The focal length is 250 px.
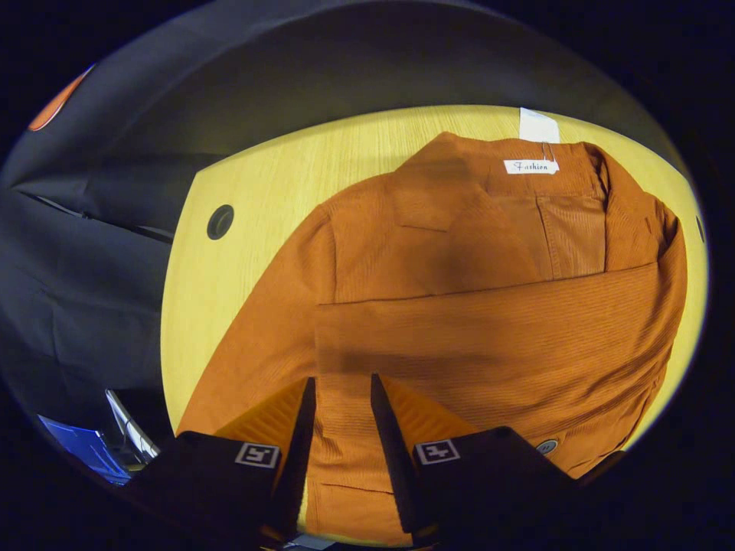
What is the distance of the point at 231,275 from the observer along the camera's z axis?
0.901 feet

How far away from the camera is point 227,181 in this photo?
319 mm

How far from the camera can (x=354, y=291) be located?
0.686 ft

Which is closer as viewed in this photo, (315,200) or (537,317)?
(537,317)

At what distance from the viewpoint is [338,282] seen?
0.217 metres

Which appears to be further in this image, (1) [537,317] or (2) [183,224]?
(2) [183,224]

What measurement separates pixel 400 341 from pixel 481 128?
0.264 metres

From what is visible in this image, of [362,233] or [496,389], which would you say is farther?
[362,233]

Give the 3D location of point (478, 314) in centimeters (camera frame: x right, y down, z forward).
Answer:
(8.3, 3.2, 16.9)

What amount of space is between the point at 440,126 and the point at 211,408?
1.634 feet

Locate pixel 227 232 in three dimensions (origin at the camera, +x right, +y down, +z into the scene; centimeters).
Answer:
(-19.0, -6.9, 29.3)

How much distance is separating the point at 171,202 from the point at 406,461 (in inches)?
24.56

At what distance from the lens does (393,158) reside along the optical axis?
230 millimetres

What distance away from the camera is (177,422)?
0.283 meters

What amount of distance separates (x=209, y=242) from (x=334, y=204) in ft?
0.706

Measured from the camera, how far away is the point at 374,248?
8.37 inches

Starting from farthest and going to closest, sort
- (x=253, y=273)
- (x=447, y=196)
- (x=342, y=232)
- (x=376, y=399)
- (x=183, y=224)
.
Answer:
1. (x=183, y=224)
2. (x=253, y=273)
3. (x=342, y=232)
4. (x=447, y=196)
5. (x=376, y=399)

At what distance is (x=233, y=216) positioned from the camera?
295mm

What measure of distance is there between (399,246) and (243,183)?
0.848 ft

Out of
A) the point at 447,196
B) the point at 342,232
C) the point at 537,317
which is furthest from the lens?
the point at 342,232

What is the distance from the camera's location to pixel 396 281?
0.199 metres

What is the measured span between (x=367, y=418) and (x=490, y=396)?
10.1 centimetres

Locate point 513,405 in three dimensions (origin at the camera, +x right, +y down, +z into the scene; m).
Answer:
(0.114, 0.108, 0.136)
